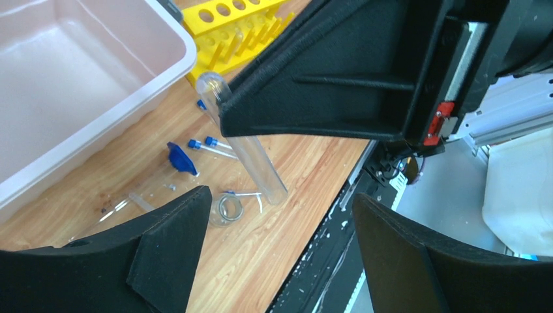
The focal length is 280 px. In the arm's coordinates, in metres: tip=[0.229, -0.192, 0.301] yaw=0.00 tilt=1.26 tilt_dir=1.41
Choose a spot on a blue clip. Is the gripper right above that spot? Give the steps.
Blue clip: at (181, 162)
Spot straight below the gripper: (190, 235)
Offset right in the picture ≈ -0.029 m
Offset up in the picture ≈ 0.089 m
Picture right, in the arm's axes = (cos(yaw), sin(yaw)) = (cos(0.00), sin(0.00)) = (1.000, 0.000)
Picture up, in the arm's axes = (-sin(yaw), cos(yaw)) = (0.000, 1.000)
Move = offset right × picture right + offset up × picture up = -0.029 × (1.000, 0.000) + 0.089 × (0.000, 1.000) = (-0.029, 0.089) m
Goal = tip + move = (0.229, -0.192) + (-0.029, 0.089) = (0.200, -0.103) m
Distance to move = √((-0.029)² + 0.089²) = 0.094 m
Lined up (within 0.02 m)? 0.094 ≥ 0.02, so no
